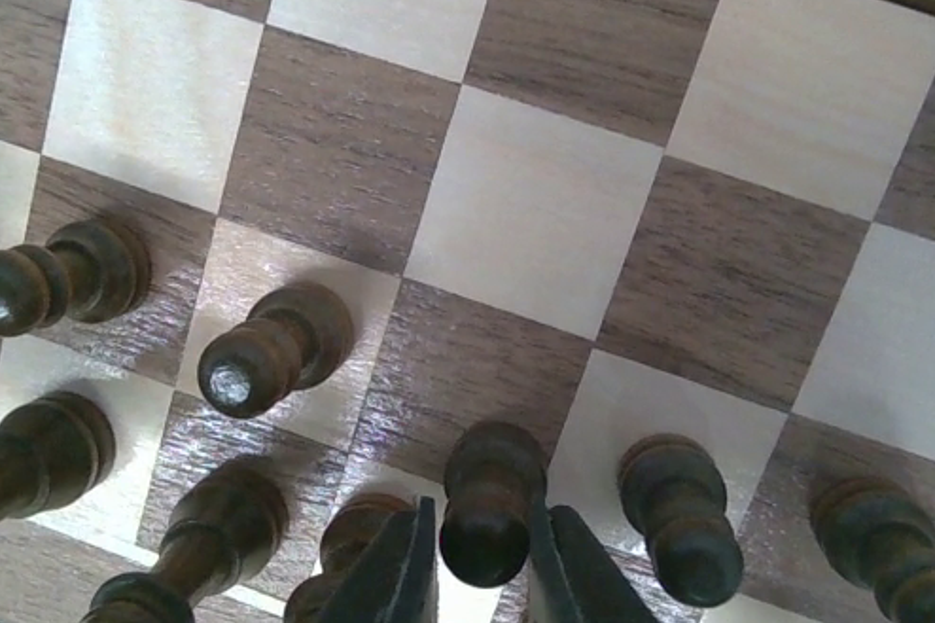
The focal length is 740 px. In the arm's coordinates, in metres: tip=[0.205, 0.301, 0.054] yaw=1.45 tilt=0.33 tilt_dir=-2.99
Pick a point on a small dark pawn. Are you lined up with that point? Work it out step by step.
Small dark pawn: at (88, 275)
Spot straight below the gripper: (483, 546)
Error right in the picture ≈ -0.058 m
Error up in the picture ≈ 0.034 m
Picture right, in the arm's axes = (cos(yaw), sin(yaw)) = (cos(1.45), sin(1.45)) = (0.121, 0.993)
Picture up, in the arm's axes = (-sin(yaw), cos(yaw)) = (-0.993, 0.121)
Move = error right · picture right + error up · picture up = -0.058 · (0.121, 0.993) + 0.034 · (-0.993, 0.121) = (-0.041, -0.053) m
Goal = tip + move = (0.205, 0.301) + (-0.041, -0.053) = (0.164, 0.248) m
Distance to move = √((-0.041)² + (-0.053)²) = 0.067 m
Lined up (within 0.02 m)? 0.067 ≥ 0.02, so no
